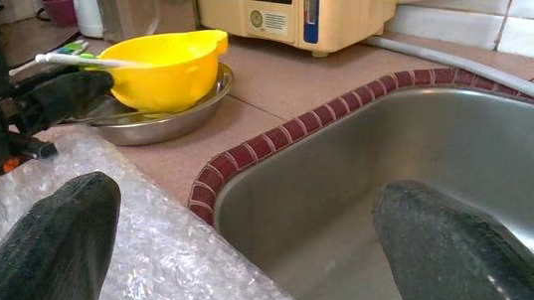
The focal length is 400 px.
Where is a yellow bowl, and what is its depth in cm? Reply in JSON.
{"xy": [181, 73], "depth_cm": 32.2}
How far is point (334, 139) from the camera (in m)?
0.367
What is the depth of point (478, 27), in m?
0.432
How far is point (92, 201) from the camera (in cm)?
8.4
